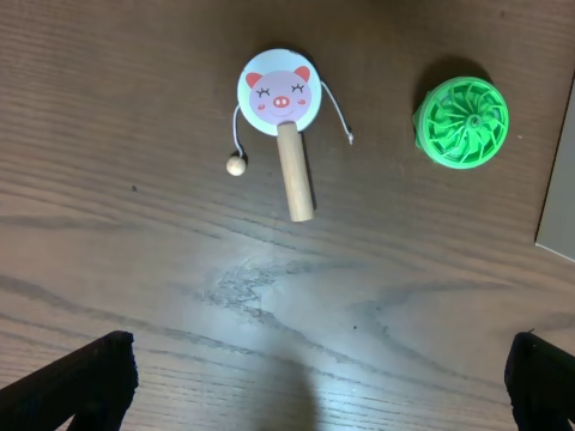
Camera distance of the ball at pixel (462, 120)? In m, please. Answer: around 0.216 metres
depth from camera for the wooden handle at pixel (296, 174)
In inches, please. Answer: around 9.2 inches
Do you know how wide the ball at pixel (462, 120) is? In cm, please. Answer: around 5.3 centimetres
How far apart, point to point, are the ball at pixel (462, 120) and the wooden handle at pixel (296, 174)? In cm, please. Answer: around 9.9 centimetres
